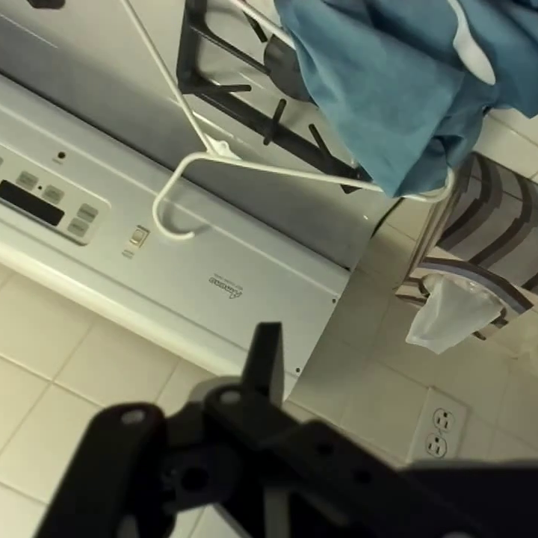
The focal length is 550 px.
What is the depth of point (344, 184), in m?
0.655
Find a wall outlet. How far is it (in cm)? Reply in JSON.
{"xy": [437, 430], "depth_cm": 76.5}
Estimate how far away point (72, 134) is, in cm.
60.6
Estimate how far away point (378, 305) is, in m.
0.818
